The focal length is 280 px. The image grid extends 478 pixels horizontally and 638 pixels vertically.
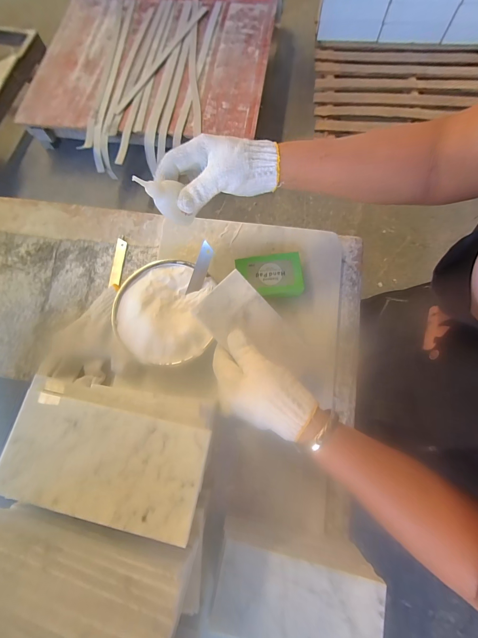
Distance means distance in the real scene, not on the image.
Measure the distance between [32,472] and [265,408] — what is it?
192mm

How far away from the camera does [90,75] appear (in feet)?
4.75

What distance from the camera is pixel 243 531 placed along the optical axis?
29.9 centimetres

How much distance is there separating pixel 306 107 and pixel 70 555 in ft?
6.73

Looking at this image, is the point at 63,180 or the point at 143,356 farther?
the point at 63,180

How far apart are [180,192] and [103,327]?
0.21 m

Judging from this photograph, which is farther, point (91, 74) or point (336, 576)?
point (91, 74)

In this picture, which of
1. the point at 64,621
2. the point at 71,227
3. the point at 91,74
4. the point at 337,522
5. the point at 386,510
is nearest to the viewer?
the point at 64,621

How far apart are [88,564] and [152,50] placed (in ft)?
7.06

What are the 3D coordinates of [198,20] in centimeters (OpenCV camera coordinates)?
(-22.9, -168.4, 155.6)

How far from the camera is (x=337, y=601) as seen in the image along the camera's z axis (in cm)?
25.5

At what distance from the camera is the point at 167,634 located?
158 mm

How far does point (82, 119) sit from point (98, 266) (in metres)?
1.38

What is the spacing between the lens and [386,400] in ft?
1.40

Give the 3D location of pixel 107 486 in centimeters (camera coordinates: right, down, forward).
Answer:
(-9.7, 12.3, 20.3)

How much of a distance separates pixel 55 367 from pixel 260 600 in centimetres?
35.8

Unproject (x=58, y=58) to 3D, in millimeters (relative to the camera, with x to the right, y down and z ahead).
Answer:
(-991, -1426, 1514)

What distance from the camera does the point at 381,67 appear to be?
1.52 m

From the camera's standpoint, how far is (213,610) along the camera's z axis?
0.26 meters

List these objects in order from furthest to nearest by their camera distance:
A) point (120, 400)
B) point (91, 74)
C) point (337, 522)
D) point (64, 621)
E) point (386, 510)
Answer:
point (91, 74), point (337, 522), point (386, 510), point (120, 400), point (64, 621)

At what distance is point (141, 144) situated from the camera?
1.43m

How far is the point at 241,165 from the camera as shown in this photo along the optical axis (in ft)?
1.01

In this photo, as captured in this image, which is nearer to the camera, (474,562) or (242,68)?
(474,562)
